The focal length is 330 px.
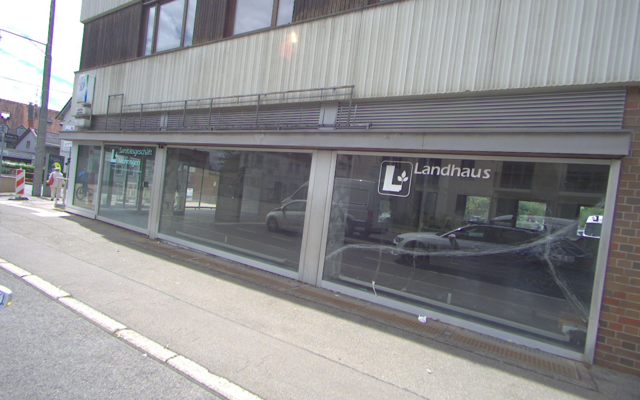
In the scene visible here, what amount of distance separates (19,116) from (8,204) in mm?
69822

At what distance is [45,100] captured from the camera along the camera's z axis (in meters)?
19.3

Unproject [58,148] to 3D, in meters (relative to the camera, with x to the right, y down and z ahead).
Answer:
(-34.02, -7.55, 42.49)

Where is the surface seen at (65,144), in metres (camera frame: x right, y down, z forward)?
(-32.69, -7.96, 41.94)

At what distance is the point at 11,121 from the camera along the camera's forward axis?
60.6m

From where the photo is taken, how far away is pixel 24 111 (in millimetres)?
63620

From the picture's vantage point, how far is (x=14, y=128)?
60.4 meters

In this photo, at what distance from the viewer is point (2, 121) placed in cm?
5987

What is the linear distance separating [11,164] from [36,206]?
30.6 meters

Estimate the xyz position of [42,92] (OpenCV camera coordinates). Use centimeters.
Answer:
(-1635, -654, 1926)

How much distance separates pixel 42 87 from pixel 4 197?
6.88 meters

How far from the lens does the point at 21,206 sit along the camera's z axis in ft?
38.6

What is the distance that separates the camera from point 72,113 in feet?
137

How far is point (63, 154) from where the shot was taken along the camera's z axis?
42.1m

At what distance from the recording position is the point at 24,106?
64410 mm
